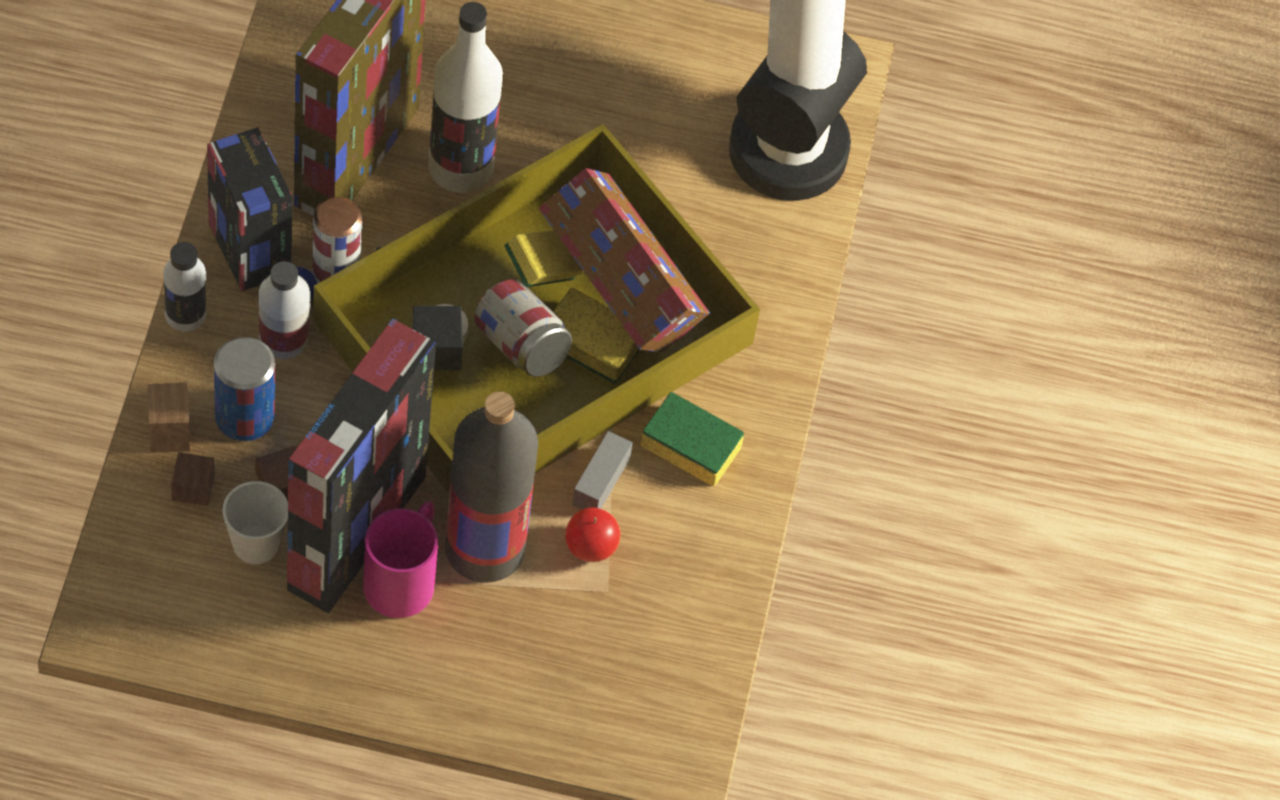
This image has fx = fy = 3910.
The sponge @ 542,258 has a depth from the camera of 4.4 m.
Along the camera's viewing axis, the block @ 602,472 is 4.3 m out.
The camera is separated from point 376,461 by 4.1 m.
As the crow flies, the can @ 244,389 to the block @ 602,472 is 0.4 m.
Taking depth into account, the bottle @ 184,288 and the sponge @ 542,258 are 0.4 m apart.
